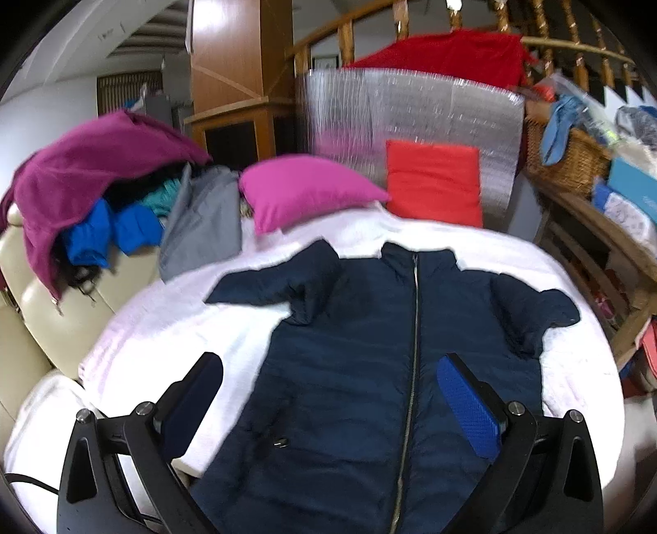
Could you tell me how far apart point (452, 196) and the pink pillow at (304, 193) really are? 0.569 m
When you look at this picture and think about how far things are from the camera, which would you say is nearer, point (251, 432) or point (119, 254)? Point (251, 432)
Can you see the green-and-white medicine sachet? No
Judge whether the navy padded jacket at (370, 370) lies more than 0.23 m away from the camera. Yes
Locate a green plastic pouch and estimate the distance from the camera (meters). This photo doesn't show any green plastic pouch.
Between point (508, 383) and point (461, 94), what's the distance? 1.024 m
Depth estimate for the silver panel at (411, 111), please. 0.818 m
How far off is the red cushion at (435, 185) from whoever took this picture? 0.834 m
